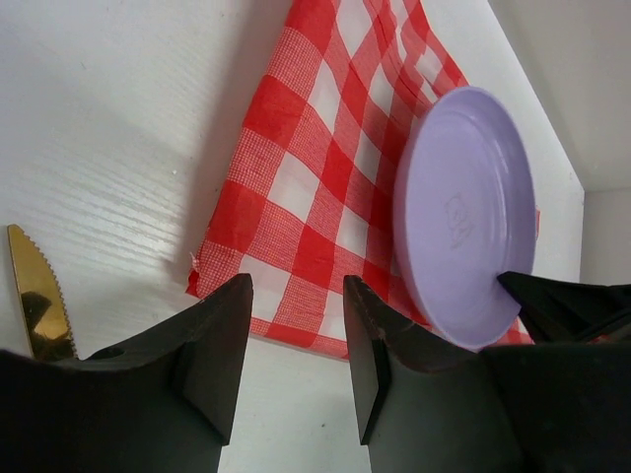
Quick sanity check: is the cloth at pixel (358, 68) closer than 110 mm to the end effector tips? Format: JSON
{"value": false}

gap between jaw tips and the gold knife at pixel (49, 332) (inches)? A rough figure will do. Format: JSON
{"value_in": 4}

